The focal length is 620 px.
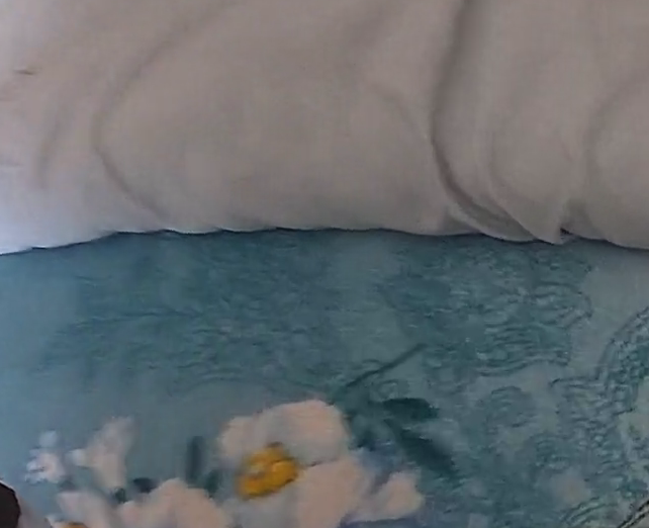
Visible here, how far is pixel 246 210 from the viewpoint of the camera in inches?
10.75

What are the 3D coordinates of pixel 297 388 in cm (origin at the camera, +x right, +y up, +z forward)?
(-1.1, -5.0, 25.0)

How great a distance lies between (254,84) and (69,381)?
170 mm

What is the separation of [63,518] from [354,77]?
0.24 metres

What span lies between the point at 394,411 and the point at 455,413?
0.93 inches

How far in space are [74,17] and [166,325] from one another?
207 millimetres

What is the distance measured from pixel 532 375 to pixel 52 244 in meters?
0.27

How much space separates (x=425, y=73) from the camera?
0.754ft

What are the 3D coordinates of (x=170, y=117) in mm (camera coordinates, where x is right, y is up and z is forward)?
(-73, 69, 278)

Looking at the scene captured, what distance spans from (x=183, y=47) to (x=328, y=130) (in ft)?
0.32

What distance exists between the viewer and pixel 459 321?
235 millimetres

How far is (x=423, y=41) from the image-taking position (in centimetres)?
23.3

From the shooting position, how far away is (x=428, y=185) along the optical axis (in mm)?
233

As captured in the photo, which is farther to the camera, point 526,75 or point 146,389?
point 146,389

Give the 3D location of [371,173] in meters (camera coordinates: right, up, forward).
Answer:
(0.017, 0.035, 0.240)

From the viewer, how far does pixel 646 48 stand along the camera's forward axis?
201 millimetres

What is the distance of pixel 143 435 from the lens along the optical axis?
0.887ft

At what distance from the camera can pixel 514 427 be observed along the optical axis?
0.21 m

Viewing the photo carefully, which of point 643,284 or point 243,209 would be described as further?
point 243,209

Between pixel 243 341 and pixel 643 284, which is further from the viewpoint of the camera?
pixel 243 341

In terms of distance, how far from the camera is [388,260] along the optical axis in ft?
0.85
